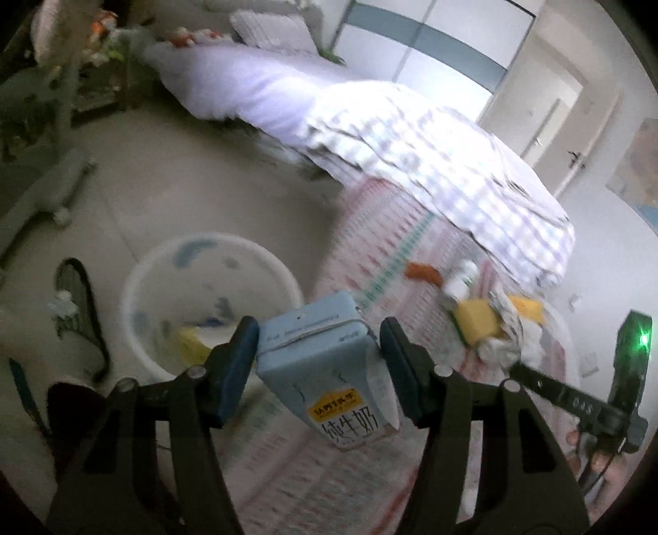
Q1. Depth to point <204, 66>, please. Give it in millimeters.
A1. 686 mm.

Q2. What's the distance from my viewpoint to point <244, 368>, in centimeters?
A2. 8.4 cm.

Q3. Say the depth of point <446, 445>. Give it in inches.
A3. 1.6 in.

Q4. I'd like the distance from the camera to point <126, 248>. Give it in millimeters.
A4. 520 mm.

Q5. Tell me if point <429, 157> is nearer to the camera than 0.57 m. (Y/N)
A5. Y.

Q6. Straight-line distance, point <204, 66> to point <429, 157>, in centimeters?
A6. 88.4 cm.

